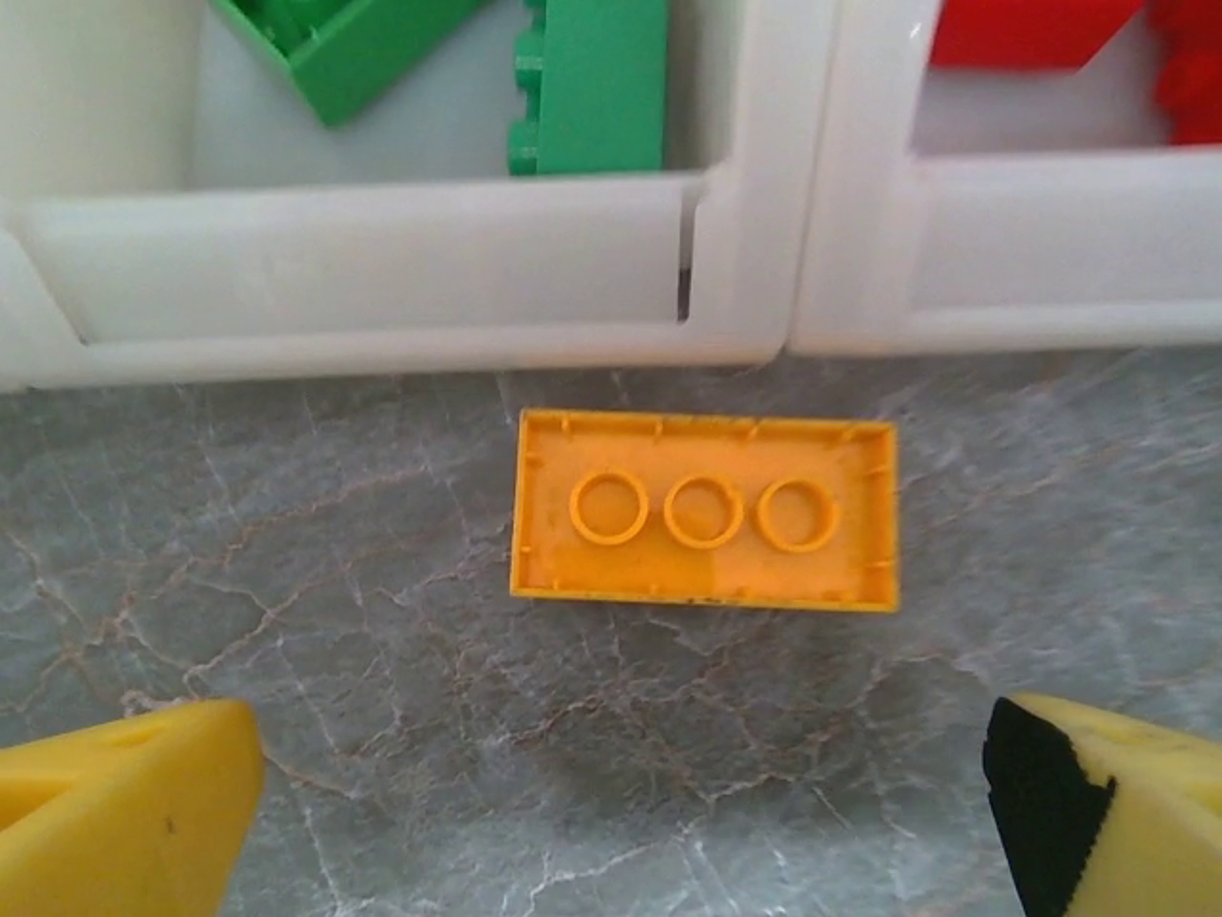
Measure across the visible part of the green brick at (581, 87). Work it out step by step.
Physical size ~ 2.4 cm
Endpoints: (522, 87), (665, 87)
Apparent size = 665 - 522 = 143 px
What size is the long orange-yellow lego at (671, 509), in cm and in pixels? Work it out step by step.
Physical size ~ 6.3 cm
Endpoints: (517, 503), (895, 518)
Apparent size = sqrt((895 - 517)**2 + (518 - 503)**2) = 378 px
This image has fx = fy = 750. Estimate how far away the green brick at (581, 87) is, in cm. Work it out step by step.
Distance from the camera = focal length * physical size / apparent size = 750 * 2.4 / 143 = 12.6 cm
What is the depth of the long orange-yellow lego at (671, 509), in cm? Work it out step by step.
Distance from the camera = focal length * physical size / apparent size = 750 * 6.3 / 378 = 12.5 cm
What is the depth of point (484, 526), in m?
0.140
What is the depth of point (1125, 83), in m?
0.145
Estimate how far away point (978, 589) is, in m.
0.135
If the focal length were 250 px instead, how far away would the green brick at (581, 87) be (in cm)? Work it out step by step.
Distance from the camera = focal length * physical size / apparent size = 250 * 2.4 / 143 = 4.2 cm
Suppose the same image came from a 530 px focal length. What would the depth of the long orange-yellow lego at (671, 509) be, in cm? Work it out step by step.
Distance from the camera = focal length * physical size / apparent size = 530 * 6.3 / 378 = 8.8 cm
